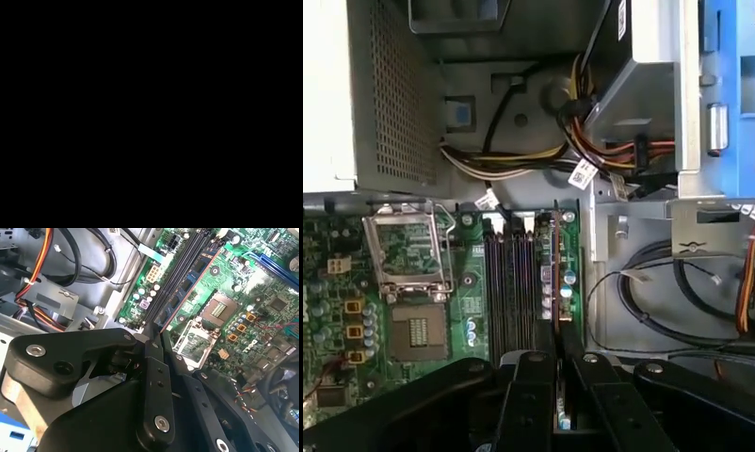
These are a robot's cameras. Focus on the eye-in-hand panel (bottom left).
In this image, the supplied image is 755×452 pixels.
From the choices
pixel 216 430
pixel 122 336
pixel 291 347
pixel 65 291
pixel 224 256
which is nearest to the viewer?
pixel 216 430

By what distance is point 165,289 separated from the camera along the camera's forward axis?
23.6 cm

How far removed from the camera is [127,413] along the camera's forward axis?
69 millimetres

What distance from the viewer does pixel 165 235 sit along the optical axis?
211mm

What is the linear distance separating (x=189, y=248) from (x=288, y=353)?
192 millimetres

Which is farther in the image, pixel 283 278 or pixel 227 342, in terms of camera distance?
pixel 227 342

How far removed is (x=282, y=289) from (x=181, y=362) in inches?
8.57

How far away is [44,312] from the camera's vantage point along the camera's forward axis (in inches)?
9.67

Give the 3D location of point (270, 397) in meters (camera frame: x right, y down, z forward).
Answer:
(0.157, 0.074, 0.236)

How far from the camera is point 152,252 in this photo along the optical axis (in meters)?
0.205

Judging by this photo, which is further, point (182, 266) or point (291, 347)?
point (291, 347)

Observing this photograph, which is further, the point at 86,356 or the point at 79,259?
the point at 79,259

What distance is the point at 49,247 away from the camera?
181mm

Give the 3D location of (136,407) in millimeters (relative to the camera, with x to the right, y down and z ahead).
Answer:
(-5, 27, 73)

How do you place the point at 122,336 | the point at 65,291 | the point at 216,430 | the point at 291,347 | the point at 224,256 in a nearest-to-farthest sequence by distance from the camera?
the point at 216,430
the point at 122,336
the point at 65,291
the point at 224,256
the point at 291,347

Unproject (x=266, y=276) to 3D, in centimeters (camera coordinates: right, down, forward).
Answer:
(15.0, -8.1, 23.4)

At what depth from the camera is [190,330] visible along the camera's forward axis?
26.7 cm

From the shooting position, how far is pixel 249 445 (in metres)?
0.075

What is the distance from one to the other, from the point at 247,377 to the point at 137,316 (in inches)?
7.91

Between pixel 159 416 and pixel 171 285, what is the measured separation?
0.646 ft

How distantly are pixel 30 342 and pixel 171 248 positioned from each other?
0.634 ft

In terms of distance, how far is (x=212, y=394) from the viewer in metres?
0.101
